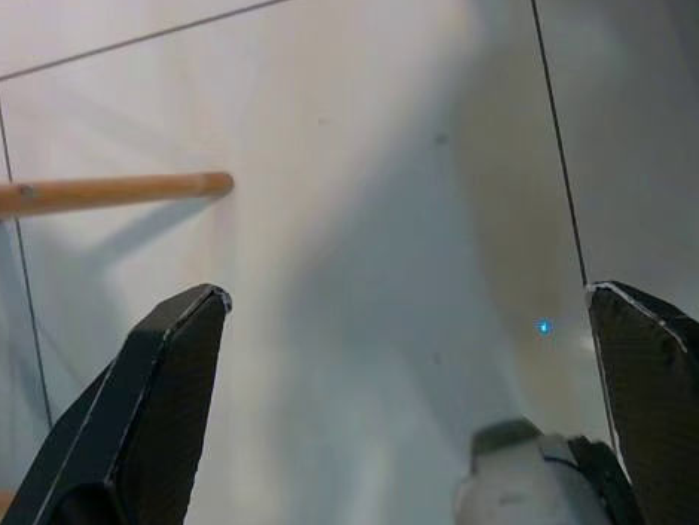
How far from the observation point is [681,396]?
0.256 feet

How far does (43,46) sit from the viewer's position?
26.48 inches

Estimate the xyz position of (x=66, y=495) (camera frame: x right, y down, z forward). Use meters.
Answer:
(-0.030, 0.024, 0.065)

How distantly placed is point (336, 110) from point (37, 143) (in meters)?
0.343

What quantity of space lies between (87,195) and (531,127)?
15.39 inches

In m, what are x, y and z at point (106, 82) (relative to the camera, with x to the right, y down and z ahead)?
(-0.262, -0.194, 0.653)

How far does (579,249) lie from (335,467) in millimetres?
315

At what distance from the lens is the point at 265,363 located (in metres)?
0.620

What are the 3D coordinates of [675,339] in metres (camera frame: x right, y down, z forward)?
(0.046, 0.011, 0.083)

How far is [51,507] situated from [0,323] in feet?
2.445

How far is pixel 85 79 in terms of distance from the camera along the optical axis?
2.164ft

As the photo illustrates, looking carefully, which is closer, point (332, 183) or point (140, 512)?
point (140, 512)

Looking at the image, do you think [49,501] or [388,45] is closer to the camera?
[49,501]

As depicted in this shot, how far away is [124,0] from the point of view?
64.7 cm

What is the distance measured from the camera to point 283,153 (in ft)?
1.995

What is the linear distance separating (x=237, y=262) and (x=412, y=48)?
27.6 centimetres

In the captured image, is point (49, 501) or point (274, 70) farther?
point (274, 70)

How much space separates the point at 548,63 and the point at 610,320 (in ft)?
1.672

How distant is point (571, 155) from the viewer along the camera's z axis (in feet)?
1.783

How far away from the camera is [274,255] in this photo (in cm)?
61.3

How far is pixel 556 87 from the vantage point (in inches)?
21.58
